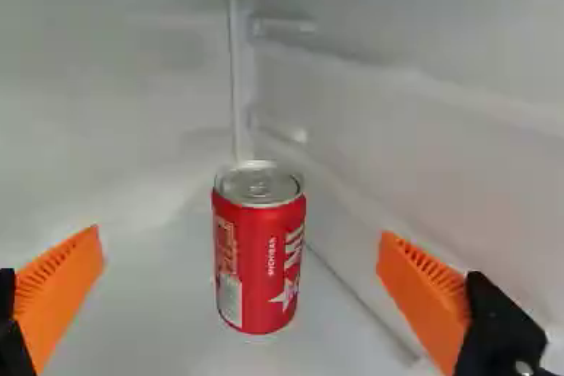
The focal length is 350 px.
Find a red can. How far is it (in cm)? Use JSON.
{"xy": [257, 197], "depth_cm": 19.6}
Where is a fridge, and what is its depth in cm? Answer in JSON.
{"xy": [47, 8], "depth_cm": 26.1}
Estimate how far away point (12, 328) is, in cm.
11.1
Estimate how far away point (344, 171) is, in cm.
24.4
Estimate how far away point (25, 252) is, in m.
0.310
